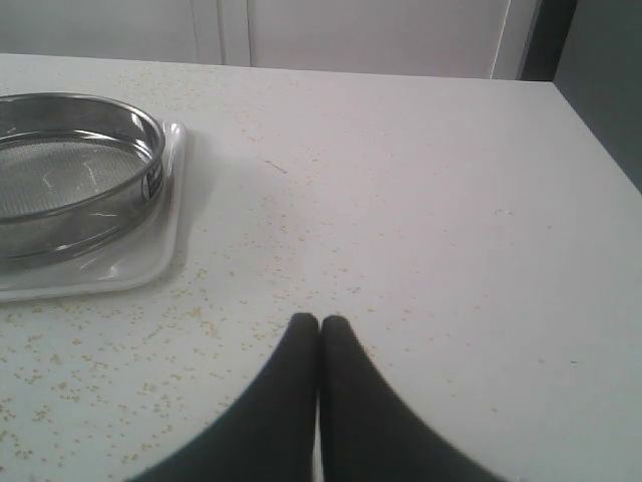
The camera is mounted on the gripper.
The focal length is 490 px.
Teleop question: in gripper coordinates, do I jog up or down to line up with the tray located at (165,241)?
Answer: down
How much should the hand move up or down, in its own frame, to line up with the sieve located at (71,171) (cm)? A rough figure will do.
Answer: 4 centimetres down
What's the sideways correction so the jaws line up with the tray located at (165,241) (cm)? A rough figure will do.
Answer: 12 centimetres left
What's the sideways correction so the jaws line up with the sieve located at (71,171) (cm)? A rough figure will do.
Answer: 22 centimetres left
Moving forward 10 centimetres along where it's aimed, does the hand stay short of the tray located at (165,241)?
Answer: yes
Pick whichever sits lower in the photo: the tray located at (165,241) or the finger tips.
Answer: the finger tips
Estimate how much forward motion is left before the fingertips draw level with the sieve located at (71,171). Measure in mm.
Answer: 343 millimetres
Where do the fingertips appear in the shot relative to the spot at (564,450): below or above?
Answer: above
